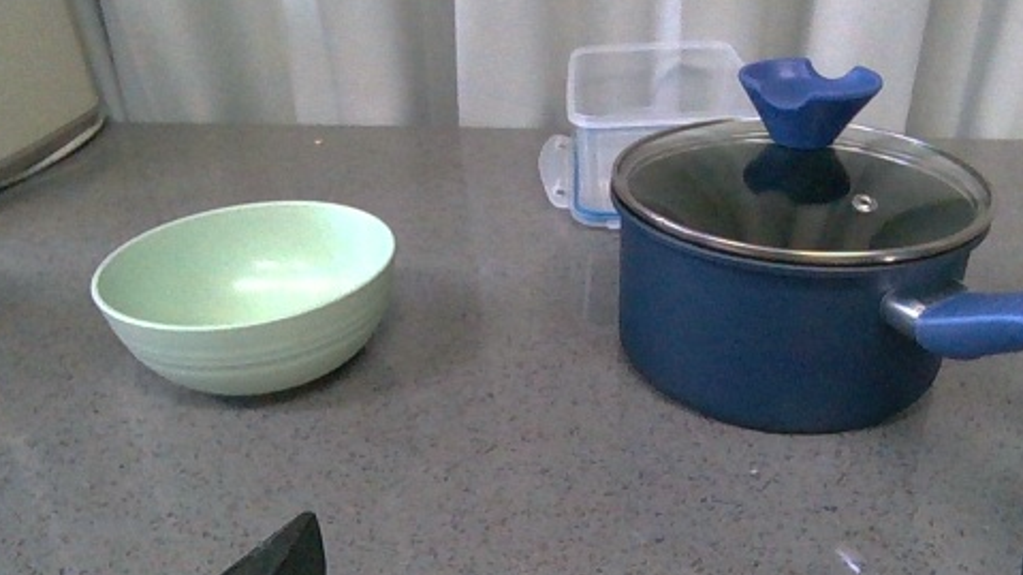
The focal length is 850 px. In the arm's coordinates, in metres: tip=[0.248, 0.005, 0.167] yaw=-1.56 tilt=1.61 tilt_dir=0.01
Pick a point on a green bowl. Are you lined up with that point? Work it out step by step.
Green bowl: pixel (248, 298)
Where the gripper would land, going straight down: below the image
Error right in the image ≈ -0.193 m
Error up in the image ≈ 0.332 m
Image right, in the arm's axes = (cos(yaw), sin(yaw)) = (cos(-1.56), sin(-1.56)) = (0.011, -1.000)
Image up, in the arm's axes = (-sin(yaw), cos(yaw)) = (1.000, 0.011)
Move = error right × image right + error up × image up = -0.193 × (0.011, -1.000) + 0.332 × (1.000, 0.011) = (0.330, 0.197) m
Target = tip + move = (0.248, 0.005) + (0.330, 0.197) = (0.578, 0.202) m
Length of the move = √(0.330² + 0.197²) = 0.384 m
Lined up (within 0.02 m)? 0.384 ≥ 0.02, so no
